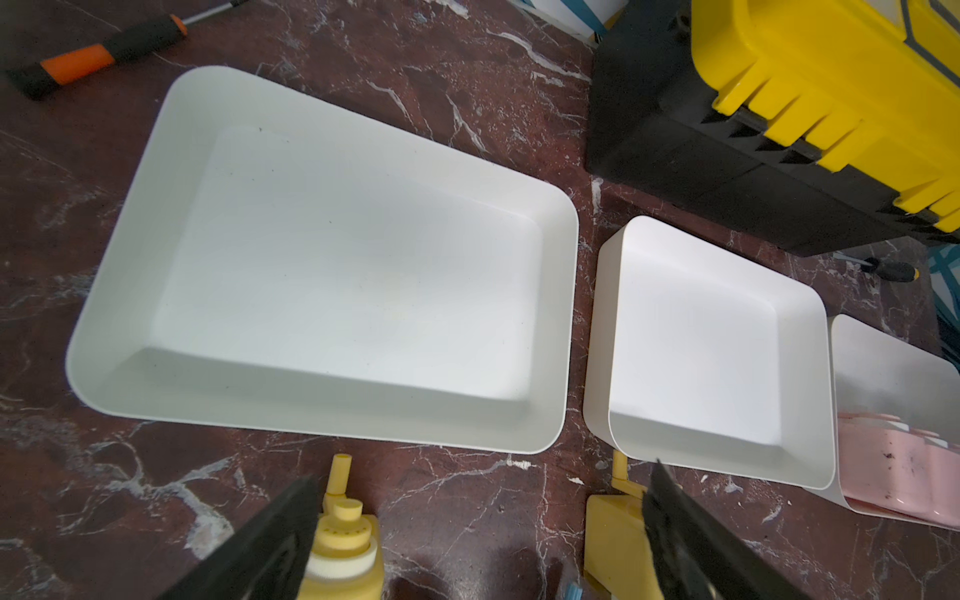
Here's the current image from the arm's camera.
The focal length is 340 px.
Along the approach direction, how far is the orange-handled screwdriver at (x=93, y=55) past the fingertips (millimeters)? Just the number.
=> 181
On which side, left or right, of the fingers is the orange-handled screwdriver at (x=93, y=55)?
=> left
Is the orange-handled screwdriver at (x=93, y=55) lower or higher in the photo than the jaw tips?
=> higher
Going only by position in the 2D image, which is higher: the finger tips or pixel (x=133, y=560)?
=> the finger tips
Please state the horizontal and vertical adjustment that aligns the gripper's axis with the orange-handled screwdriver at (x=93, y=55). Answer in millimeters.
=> left 233, up 120
